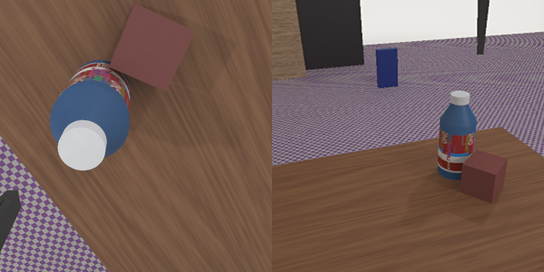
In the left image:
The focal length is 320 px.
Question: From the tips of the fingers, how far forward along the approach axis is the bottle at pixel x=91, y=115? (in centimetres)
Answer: about 10.6 centimetres

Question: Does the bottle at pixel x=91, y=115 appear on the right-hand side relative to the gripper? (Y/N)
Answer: N

